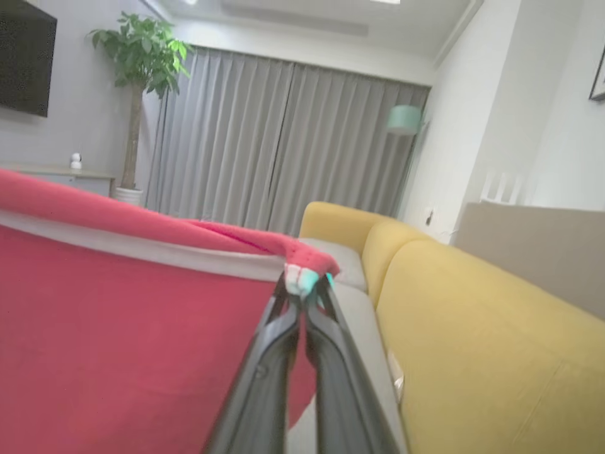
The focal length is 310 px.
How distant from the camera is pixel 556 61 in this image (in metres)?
1.498

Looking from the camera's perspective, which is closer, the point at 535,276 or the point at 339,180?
the point at 535,276

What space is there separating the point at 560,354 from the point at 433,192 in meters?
1.951

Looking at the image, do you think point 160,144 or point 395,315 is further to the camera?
point 160,144

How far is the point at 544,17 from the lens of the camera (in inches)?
58.71

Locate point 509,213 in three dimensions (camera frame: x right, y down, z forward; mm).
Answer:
(765, -50, 1150)

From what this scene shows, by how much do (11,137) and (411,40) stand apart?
3470 mm

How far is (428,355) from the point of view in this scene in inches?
27.26

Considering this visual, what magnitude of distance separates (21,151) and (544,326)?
10.392 ft

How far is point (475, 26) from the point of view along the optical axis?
2247mm

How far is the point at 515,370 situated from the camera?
42.4 cm

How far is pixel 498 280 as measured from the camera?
2.355ft

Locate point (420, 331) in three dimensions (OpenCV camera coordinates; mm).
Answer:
(310, 277, 800)

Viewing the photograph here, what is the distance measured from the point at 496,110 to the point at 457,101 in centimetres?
75.0

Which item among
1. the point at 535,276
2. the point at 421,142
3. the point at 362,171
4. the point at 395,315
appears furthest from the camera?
the point at 362,171

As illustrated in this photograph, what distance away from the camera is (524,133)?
1.541 metres

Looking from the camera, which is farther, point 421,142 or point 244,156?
point 244,156

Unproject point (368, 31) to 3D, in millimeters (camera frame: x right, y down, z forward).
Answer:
(640, -1899, 3150)

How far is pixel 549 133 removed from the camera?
4.858 feet

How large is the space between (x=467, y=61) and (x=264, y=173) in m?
2.262

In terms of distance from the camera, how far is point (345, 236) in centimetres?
275.9

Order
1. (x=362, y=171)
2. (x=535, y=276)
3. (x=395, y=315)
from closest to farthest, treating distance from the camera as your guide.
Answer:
(x=535, y=276) → (x=395, y=315) → (x=362, y=171)

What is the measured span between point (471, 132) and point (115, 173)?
10.811 ft
